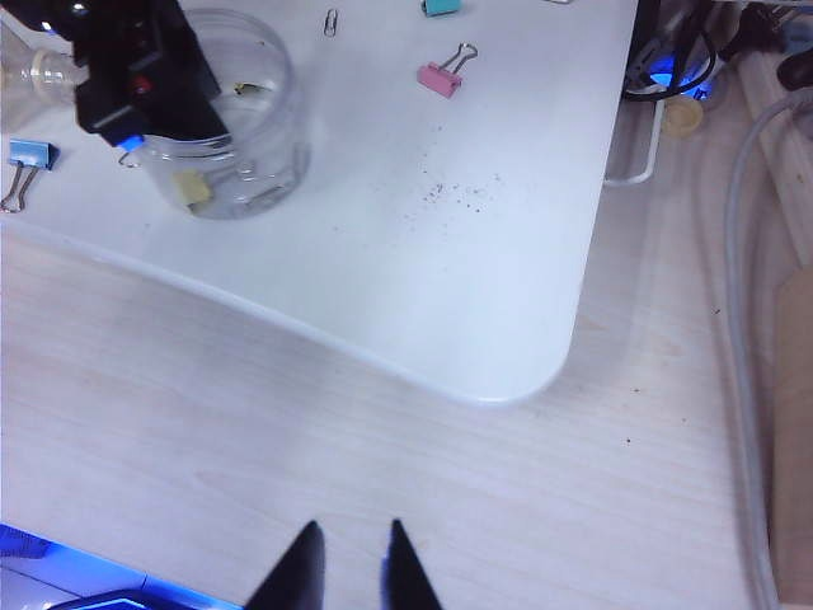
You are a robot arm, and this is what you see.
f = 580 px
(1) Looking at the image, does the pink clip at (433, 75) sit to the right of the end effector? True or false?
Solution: True.
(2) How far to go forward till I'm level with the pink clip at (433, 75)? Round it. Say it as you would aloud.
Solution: Thirty-five centimetres.
